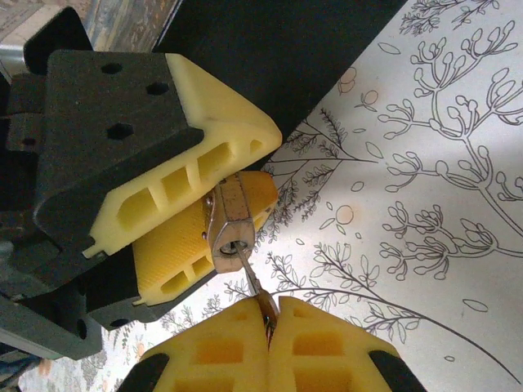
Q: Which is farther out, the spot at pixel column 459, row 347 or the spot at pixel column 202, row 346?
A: the spot at pixel column 459, row 347
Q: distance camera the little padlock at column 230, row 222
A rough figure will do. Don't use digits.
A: eighty-nine millimetres
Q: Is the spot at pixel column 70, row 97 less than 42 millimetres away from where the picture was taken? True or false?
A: false
